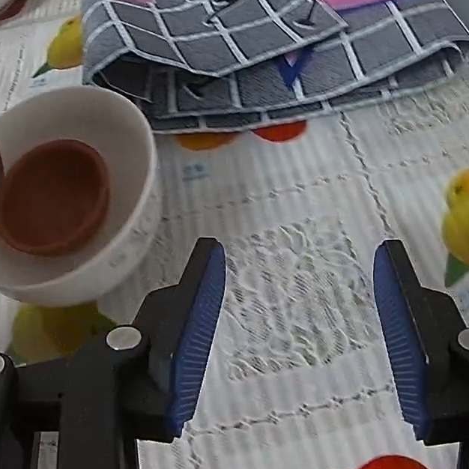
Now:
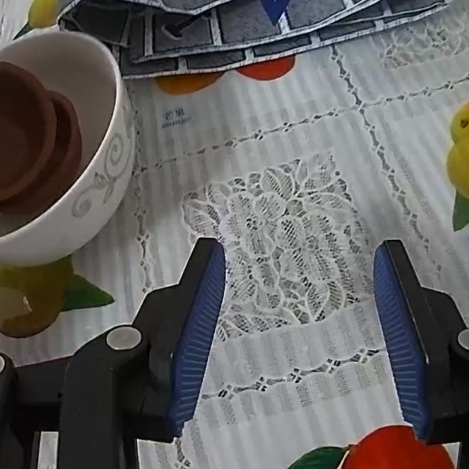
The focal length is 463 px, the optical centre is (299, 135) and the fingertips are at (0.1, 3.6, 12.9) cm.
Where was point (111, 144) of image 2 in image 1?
[146, 203]
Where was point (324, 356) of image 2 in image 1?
[329, 395]
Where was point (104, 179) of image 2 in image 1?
[138, 234]
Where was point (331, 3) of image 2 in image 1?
[342, 72]
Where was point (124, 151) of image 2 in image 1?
[156, 209]
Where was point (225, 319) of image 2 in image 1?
[242, 358]
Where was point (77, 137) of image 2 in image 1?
[106, 191]
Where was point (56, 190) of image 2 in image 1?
[88, 239]
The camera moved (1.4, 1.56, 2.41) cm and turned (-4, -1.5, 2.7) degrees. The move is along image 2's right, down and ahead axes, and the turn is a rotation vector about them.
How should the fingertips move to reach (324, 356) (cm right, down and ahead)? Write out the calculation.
Match in image 1: (329, 395)
Lens distortion: too large to triangulate
Depth ≈ 16.9 cm
Right of the camera ≈ 1.0 cm
Down from the camera ≈ 8.8 cm
Offset = (right, down, depth) - fingertips = (1.0, 8.8, 16.9) - (0.1, 3.6, 12.9) = (0.9, 5.2, 4.0) cm
Would the fingertips close on that exact spot? no
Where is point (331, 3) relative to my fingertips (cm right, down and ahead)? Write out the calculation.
Match in image 1: (342, 72)
Lens distortion: too large to triangulate
Depth ≈ 26.0 cm
Right of the camera ≈ 1.8 cm
Down from the camera ≈ -7.7 cm
Offset = (right, down, depth) - fingertips = (1.8, -7.7, 26.0) - (0.1, 3.6, 12.9) = (1.7, -11.3, 13.1) cm
Would the fingertips close on that exact spot? no
